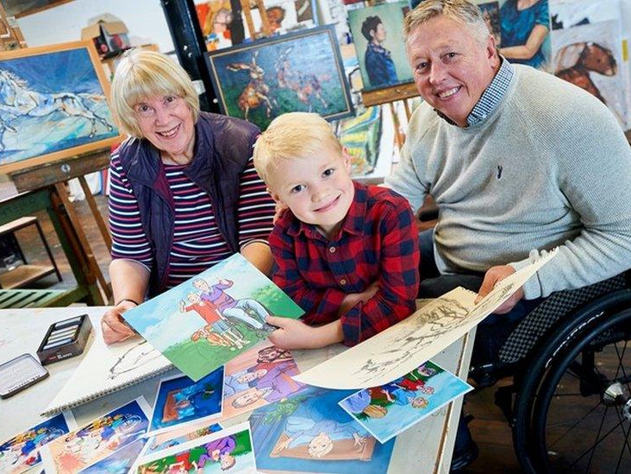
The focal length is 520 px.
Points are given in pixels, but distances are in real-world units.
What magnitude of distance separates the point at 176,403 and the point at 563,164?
0.92 m

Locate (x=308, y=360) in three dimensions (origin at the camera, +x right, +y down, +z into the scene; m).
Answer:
(-0.01, 0.22, 0.95)

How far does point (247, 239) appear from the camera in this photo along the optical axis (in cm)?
155

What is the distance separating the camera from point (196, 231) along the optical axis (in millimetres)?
1565

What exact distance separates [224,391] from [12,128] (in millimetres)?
2016

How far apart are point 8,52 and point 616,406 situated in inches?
101

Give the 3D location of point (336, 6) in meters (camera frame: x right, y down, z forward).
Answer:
(0.11, -1.16, 2.63)

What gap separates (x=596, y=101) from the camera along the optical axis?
1.12 metres

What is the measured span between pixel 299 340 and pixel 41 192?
2499 millimetres

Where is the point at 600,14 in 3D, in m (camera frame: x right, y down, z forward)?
(2.09, -1.63, 3.73)

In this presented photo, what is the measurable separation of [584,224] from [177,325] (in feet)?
3.02

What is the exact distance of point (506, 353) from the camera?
121 centimetres

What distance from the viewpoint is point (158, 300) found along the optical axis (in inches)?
41.5

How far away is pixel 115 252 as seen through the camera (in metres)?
1.61

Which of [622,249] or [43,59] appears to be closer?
[622,249]

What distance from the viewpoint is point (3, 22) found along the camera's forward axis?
2435 mm

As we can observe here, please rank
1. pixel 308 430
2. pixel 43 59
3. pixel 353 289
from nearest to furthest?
pixel 308 430, pixel 353 289, pixel 43 59

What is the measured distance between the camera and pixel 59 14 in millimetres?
3434

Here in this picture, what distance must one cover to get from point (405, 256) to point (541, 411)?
0.47 m

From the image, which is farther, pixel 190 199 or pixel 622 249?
pixel 190 199

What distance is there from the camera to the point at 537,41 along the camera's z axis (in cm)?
230

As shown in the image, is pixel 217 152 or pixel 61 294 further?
pixel 61 294

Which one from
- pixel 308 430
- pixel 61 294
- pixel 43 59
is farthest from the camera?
pixel 61 294
